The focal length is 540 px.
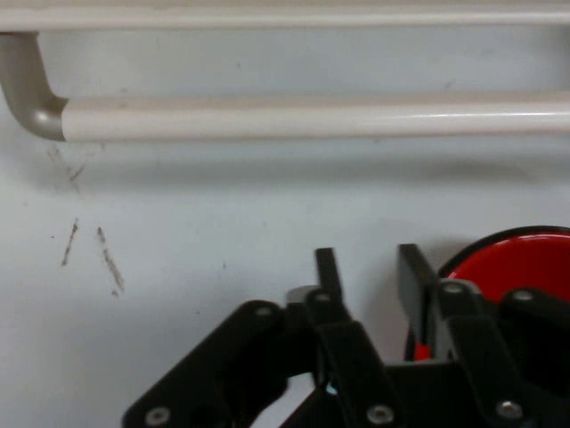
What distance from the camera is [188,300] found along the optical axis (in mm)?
311

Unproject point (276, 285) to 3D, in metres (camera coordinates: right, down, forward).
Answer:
(-0.005, 0.042, 0.315)

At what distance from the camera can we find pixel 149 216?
32.8cm

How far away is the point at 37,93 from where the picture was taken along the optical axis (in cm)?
23.7

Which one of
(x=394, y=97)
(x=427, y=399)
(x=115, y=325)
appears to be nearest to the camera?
(x=427, y=399)

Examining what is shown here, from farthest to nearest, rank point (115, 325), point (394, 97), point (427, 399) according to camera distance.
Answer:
point (115, 325) > point (394, 97) > point (427, 399)

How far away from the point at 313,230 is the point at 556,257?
0.131 meters

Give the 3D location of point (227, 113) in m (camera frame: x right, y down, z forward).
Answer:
(-0.024, -0.042, 0.227)

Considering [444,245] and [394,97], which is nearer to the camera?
[394,97]

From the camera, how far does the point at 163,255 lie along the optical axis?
32.0 cm

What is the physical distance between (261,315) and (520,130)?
146 millimetres

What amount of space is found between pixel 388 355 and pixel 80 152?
0.732 ft

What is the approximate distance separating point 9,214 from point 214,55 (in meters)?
0.164

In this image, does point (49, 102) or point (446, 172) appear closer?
point (49, 102)

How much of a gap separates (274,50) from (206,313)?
0.599ft

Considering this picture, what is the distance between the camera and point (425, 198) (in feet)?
1.097

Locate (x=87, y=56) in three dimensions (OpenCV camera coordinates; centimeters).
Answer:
(-13.2, -10.5, 36.4)

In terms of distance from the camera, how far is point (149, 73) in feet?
1.182

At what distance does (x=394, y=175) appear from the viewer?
33.9cm

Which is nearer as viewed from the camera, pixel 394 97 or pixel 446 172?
pixel 394 97

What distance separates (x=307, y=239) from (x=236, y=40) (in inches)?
5.87

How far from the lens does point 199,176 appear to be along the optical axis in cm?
33.7

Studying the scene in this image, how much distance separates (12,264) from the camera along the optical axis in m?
0.317
